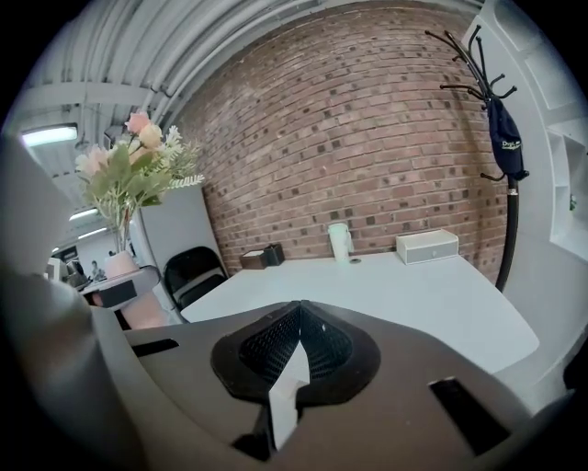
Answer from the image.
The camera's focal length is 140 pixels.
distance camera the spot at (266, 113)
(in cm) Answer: 68.0 cm
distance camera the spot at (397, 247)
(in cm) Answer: 59.3 cm
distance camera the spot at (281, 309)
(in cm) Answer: 9.3 cm
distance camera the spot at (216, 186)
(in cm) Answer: 98.4 cm
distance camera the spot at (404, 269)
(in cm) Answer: 46.3 cm
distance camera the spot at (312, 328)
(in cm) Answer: 8.5 cm
